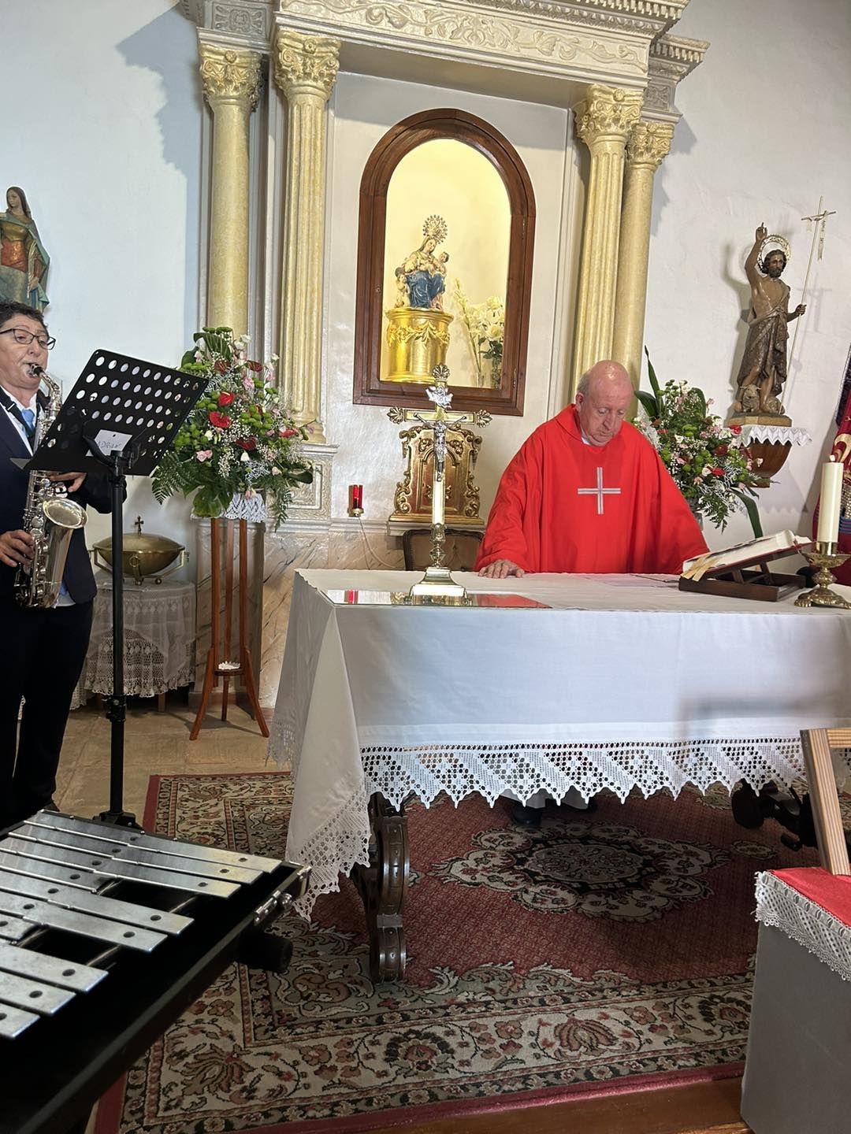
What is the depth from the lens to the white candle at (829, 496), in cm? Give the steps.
Edge pixels: (832, 458), (825, 544)
True size across the view ≈ 26.8 cm
Size in the image = √((832 - 825)² + (544 - 458)²) = 86 px
Focal length ≈ 900 px
Depth = focal length · true size / size in the image = 900 · 26.8 / 86 = 280.5 cm
